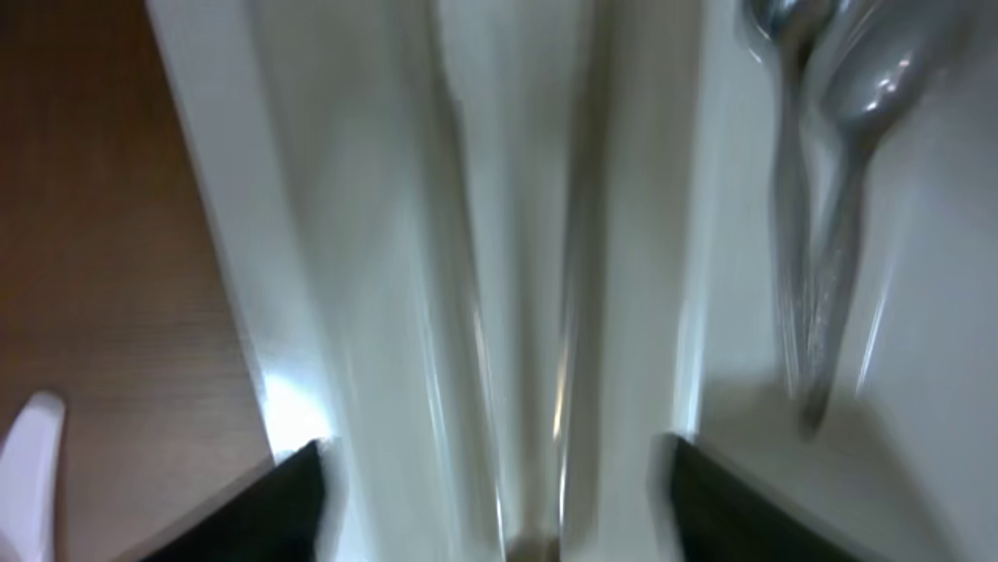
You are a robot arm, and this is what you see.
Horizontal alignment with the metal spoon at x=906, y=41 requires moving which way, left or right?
right

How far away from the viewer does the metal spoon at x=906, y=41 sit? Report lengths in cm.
11.8 centimeters

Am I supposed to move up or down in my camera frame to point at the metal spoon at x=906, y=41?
up

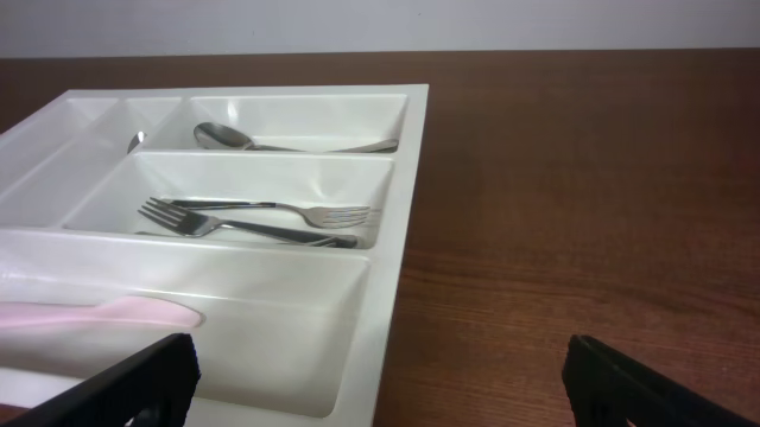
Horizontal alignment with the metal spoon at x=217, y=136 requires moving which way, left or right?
left

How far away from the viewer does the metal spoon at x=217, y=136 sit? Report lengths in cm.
40.3 centimeters

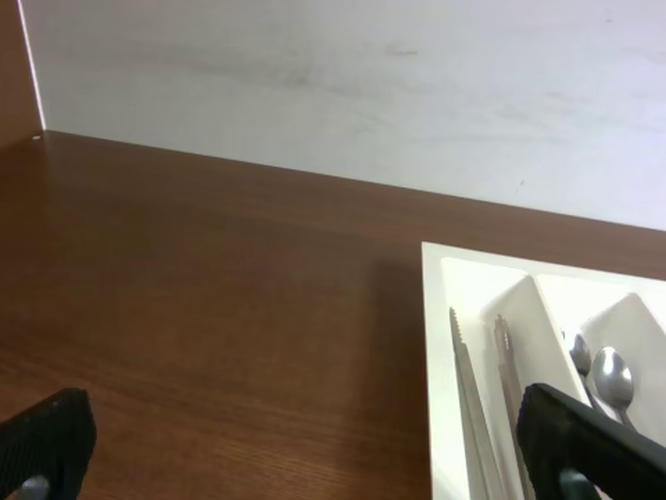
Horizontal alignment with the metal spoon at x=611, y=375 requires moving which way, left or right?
right

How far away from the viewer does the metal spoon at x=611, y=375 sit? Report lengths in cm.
32.9 centimeters

